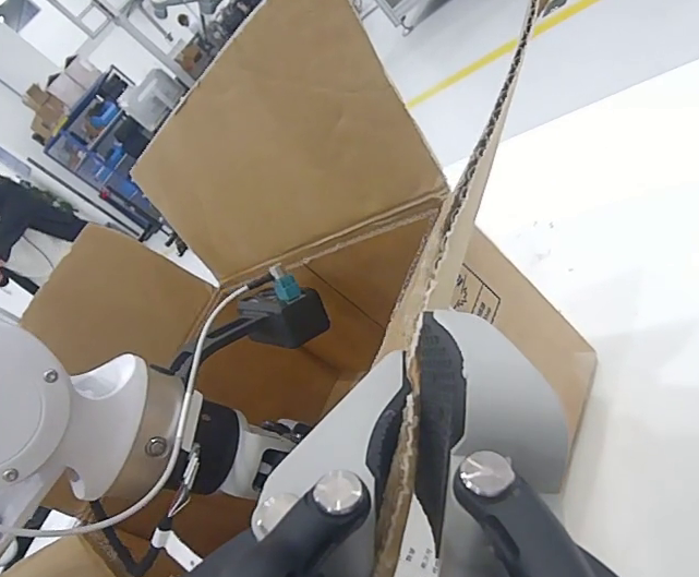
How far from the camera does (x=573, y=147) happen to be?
49.7 centimetres

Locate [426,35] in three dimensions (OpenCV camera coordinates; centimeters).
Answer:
(46.6, -157.3, 342.7)

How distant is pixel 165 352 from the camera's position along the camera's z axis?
427 mm

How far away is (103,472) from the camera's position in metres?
0.27

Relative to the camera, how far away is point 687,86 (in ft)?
1.39

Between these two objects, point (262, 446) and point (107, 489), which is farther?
point (262, 446)

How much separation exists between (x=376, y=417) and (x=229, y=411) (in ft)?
0.79

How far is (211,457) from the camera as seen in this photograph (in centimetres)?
30.7

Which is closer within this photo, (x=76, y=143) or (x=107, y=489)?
(x=107, y=489)

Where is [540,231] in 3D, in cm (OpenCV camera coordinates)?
(16.6, -5.1, 46.1)

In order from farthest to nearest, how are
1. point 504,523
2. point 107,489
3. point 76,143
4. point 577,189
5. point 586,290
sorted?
point 76,143 → point 577,189 → point 586,290 → point 107,489 → point 504,523

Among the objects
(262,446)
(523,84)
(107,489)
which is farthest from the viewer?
(523,84)

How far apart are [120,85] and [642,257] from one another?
643.4cm

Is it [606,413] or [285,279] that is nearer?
[606,413]

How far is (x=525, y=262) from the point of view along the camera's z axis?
45.2 centimetres

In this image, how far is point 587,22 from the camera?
200.1 centimetres

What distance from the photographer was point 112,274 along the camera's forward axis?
1.412ft

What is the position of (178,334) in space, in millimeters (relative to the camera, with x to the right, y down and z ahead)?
(-138, 38, 435)

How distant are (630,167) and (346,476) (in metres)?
0.42

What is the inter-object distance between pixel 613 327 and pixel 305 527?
32.0 centimetres

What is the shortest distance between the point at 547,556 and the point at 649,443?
0.831ft

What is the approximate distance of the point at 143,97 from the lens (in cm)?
560.2

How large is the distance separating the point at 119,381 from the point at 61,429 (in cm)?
4.2
